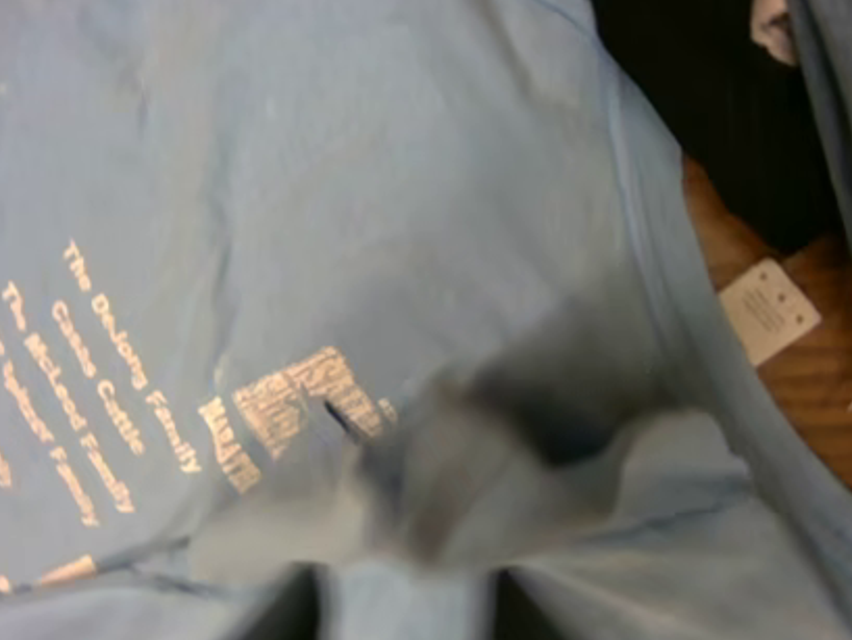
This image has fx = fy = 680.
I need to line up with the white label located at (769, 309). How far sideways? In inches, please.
right by 4.6 inches
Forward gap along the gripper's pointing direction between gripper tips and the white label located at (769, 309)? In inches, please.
5.2 inches
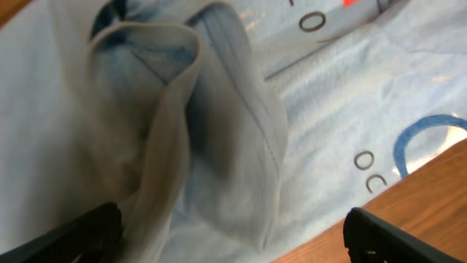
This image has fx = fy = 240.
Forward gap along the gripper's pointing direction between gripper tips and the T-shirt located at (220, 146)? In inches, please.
1.2 inches
